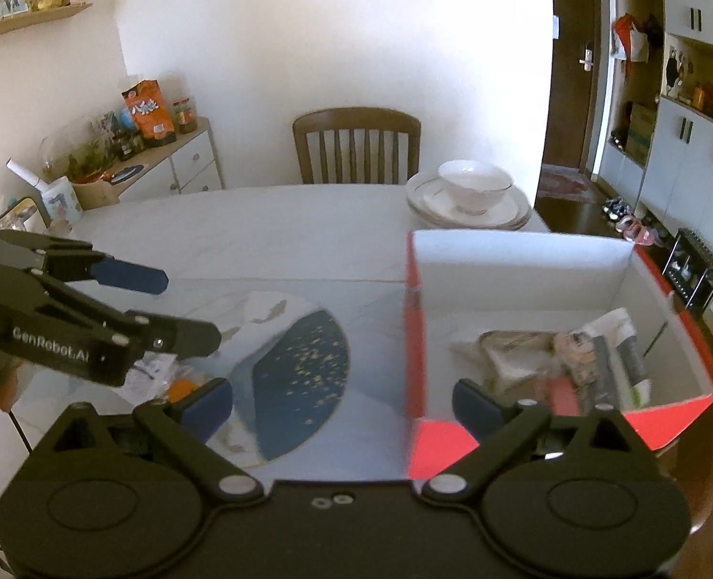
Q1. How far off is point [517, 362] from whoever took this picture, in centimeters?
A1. 27.2 centimeters

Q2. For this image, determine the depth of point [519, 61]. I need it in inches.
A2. 37.2 inches

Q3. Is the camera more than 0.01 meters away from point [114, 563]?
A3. yes

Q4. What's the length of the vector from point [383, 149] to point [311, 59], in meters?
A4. 0.417 meters

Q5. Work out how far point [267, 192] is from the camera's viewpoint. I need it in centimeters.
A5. 68.8 centimeters

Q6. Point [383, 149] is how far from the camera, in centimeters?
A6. 118.2 centimeters

